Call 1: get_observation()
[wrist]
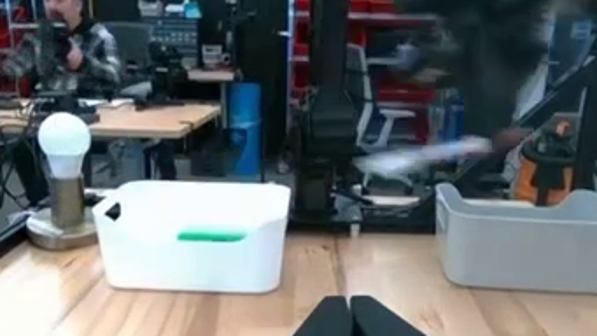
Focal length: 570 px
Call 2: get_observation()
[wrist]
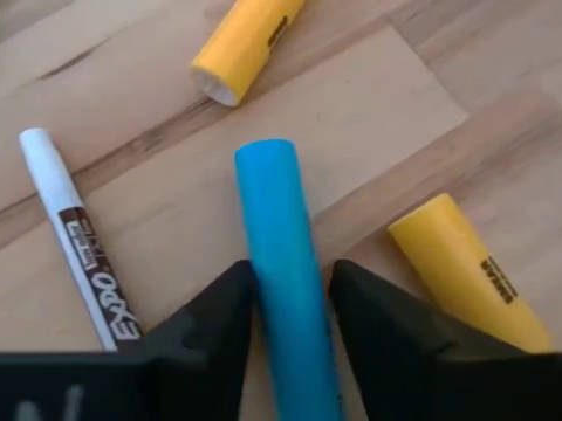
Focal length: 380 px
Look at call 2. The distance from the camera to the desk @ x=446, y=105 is 0.12 metres.
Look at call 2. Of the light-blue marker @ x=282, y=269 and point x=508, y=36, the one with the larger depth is point x=508, y=36.
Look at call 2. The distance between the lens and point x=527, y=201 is 0.12 metres.
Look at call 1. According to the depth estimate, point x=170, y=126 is 1.99 metres from the camera.
